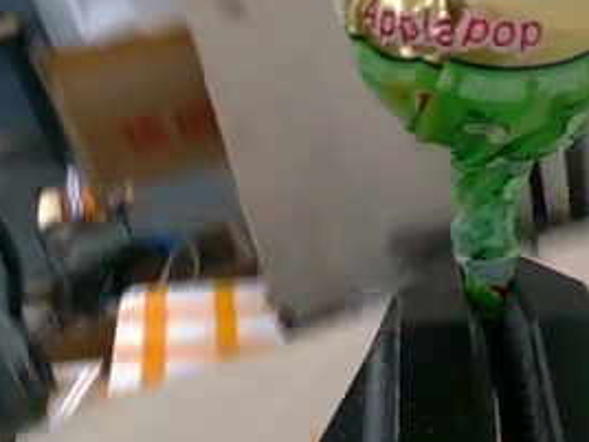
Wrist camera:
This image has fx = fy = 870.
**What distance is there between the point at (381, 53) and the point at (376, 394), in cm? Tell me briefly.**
My estimate is 3.3 cm.

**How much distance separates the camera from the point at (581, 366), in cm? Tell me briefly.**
The point at (581, 366) sits about 7.1 cm away.

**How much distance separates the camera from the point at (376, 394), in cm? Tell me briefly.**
Approximately 7.2 cm.

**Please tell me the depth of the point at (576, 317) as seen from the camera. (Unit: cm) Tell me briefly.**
7.8 cm or so.

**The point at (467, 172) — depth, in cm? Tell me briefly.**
Depth: 8.4 cm.

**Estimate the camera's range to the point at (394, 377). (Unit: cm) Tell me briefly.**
The camera is 7.3 cm from the point at (394, 377).

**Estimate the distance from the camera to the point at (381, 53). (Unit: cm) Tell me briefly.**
The camera is 8.4 cm from the point at (381, 53).

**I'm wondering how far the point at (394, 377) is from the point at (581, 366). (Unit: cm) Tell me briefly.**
Estimated: 1.6 cm.

